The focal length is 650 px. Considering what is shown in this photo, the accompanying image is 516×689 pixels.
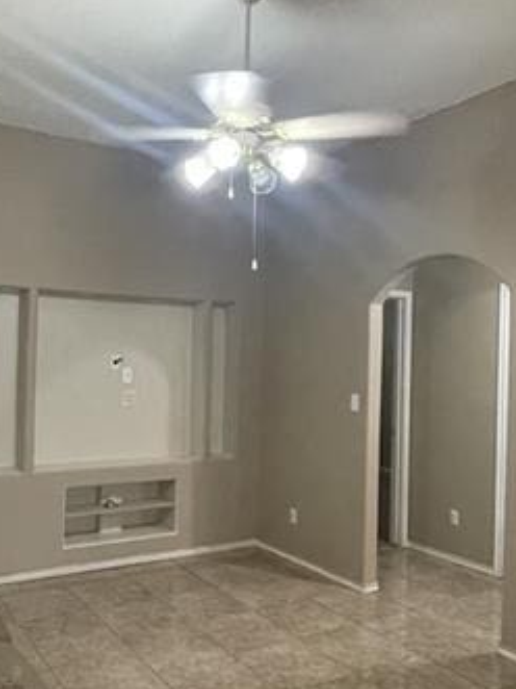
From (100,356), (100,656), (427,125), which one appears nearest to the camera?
(100,656)

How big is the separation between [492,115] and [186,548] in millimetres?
3600

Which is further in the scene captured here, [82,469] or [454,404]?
[454,404]

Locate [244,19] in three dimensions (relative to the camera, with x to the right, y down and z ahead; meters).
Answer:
(-0.08, -1.45, 2.94)

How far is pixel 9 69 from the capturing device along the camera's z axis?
3410mm

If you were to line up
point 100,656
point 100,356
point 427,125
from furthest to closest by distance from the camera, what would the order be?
point 100,356 → point 427,125 → point 100,656

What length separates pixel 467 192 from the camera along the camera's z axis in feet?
12.7

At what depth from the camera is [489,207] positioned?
12.3ft

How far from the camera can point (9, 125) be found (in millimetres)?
4192

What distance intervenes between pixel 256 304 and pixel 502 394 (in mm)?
1958

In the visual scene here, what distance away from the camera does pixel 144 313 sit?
5.08 meters

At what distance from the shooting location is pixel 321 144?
4.54m

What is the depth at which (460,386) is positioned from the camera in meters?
5.39

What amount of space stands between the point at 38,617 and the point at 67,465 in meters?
1.14

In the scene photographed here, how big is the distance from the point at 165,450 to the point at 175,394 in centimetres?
46

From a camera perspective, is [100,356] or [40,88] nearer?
[40,88]

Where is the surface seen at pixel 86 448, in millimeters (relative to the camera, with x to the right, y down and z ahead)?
(-1310, 788, 4787)

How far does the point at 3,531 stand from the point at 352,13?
3.63 metres

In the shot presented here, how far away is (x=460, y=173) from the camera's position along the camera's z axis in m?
3.90

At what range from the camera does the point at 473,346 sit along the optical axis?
5.30 m

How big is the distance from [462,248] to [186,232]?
2072 mm

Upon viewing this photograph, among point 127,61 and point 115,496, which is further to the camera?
point 115,496

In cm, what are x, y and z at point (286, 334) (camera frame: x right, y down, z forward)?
(19, -7, 516)
